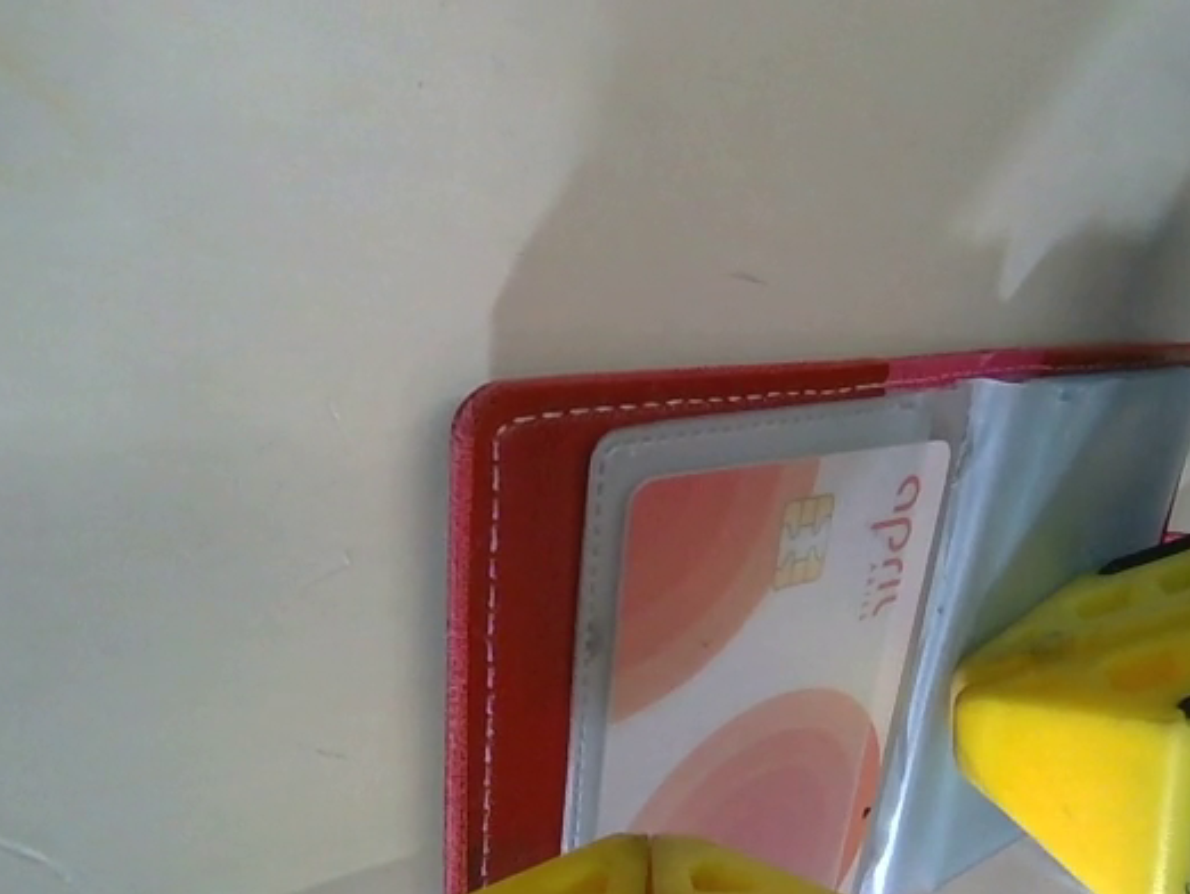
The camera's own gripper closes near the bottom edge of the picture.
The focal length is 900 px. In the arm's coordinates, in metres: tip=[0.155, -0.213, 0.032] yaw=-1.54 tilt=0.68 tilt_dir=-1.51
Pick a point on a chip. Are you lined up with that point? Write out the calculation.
Chip: at (805, 543)
Where the gripper would land if it went straight down: (585, 821)
Gap right in the image: about 0.033 m
Gap up in the image: about 0.025 m
Image right, in the arm's axes = (cos(yaw), sin(yaw)) = (cos(-1.54), sin(-1.54)) = (0.031, -1.000)
Image up, in the arm's axes = (-sin(yaw), cos(yaw)) = (1.000, 0.031)
Move = gap right * image right + gap up * image up = 0.033 * (0.031, -1.000) + 0.025 * (1.000, 0.031) = (0.026, -0.032) m
Goal = tip + move = (0.155, -0.213) + (0.026, -0.032) = (0.181, -0.245) m
Distance to move = sqrt(0.026^2 + (-0.032)^2) = 0.041 m
Lined up (within 0.02 m)? 0.041 >= 0.02, so no
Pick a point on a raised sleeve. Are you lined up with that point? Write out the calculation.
Raised sleeve: at (1045, 502)
Where the gripper would land if it went straight down: (585, 821)
Gap right in the image: about 0.089 m
Gap up in the image: about 0.016 m
Image right, in the arm's axes = (cos(yaw), sin(yaw)) = (cos(-1.54), sin(-1.54)) = (0.031, -1.000)
Image up, in the arm's axes = (-sin(yaw), cos(yaw)) = (1.000, 0.031)
Move = gap right * image right + gap up * image up = 0.089 * (0.031, -1.000) + 0.016 * (1.000, 0.031) = (0.019, -0.089) m
Goal = tip + move = (0.155, -0.213) + (0.019, -0.089) = (0.174, -0.302) m
Distance to move = sqrt(0.019^2 + (-0.089)^2) = 0.091 m
Lined up (within 0.02 m)? 0.091 >= 0.02, so no
